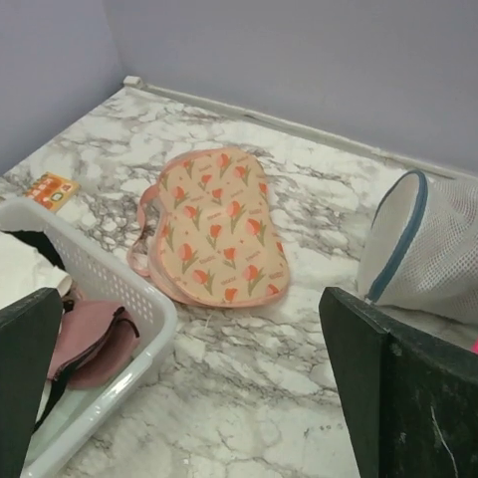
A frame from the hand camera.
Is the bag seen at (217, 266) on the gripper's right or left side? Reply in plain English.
Relative to my fingers, the bag seen at (217, 266) is on my right.
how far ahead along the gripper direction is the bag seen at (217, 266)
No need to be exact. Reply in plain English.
To be level with the bag seen at (217, 266), the gripper must still advance 27 cm.
